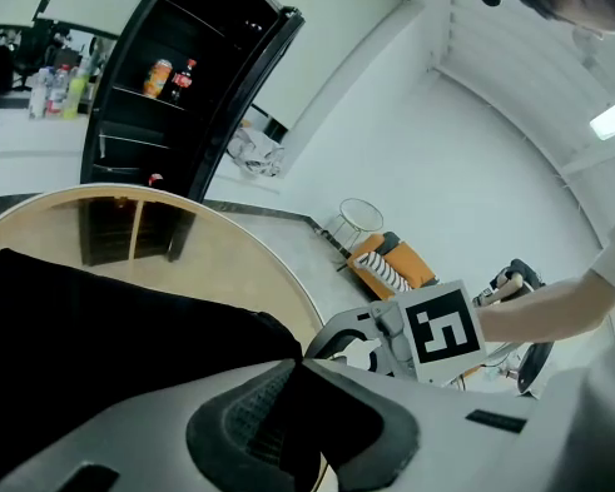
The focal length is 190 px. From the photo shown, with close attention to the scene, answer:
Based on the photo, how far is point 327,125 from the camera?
5.007 feet

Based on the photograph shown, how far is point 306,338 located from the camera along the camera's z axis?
370mm

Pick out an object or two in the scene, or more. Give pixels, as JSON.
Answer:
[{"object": "black fabric", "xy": [93, 349]}, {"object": "black glass-door cabinet", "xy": [194, 84]}]

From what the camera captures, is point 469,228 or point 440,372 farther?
point 469,228

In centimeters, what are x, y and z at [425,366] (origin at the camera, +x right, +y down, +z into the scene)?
(10.1, 9.8, 12.6)

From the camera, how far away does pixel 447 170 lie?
1934 mm

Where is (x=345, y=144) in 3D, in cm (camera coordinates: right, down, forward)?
(40.4, -108.6, 190.8)

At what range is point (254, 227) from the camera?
5.122 ft

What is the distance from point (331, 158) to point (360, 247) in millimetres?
984

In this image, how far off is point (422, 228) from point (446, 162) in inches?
33.98

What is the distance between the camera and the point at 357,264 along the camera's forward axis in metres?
1.795

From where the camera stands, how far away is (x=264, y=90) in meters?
1.113

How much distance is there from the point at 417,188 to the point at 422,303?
7.978 feet

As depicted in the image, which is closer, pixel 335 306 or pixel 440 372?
pixel 440 372

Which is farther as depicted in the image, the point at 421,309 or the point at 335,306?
the point at 335,306

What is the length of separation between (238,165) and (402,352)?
1.375 m

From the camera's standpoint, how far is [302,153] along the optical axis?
1.580 meters

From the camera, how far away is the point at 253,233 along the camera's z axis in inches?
57.96
